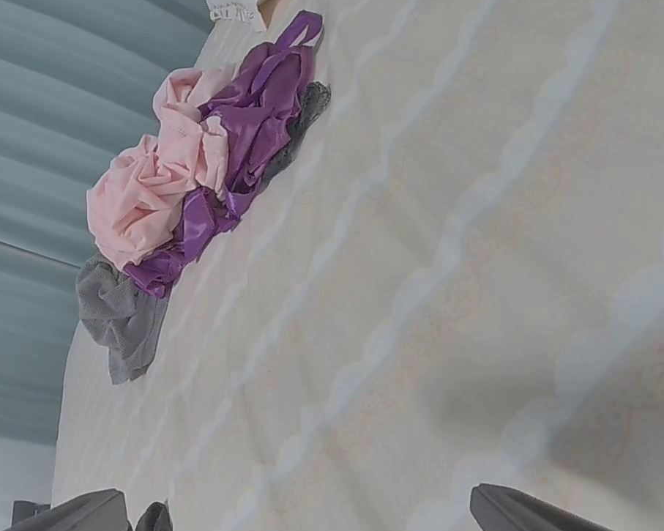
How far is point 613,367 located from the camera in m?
0.099

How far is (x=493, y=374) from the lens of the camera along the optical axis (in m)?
0.129

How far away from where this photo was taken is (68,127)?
49.43 inches

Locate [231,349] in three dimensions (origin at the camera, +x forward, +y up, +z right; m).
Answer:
(0.278, -0.064, -0.076)

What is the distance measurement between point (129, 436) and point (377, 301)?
0.416m

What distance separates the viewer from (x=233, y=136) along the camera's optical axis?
0.324 metres

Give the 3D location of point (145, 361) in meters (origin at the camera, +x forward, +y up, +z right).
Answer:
(0.423, -0.116, -0.230)

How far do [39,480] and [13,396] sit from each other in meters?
0.668

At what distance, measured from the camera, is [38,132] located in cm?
121.0

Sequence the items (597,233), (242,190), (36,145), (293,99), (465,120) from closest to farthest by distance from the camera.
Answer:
(597,233) < (465,120) < (293,99) < (242,190) < (36,145)

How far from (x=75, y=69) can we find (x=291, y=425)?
157.8 cm

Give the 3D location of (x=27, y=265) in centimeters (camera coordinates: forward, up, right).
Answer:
(145.2, 3.4, -142.5)

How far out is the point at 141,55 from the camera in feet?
4.086

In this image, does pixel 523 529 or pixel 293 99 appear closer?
pixel 523 529

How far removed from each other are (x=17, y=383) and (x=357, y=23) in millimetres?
2571

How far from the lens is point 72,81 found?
46.37 inches

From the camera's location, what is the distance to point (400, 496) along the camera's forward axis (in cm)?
13.5

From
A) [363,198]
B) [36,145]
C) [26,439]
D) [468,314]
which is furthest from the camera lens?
[26,439]

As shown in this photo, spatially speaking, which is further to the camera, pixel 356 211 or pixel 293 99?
pixel 293 99

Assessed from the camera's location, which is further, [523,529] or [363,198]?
[363,198]

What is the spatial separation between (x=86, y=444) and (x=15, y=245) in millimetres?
1288

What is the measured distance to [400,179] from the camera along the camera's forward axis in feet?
0.660

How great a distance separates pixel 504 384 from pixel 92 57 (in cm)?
162.9
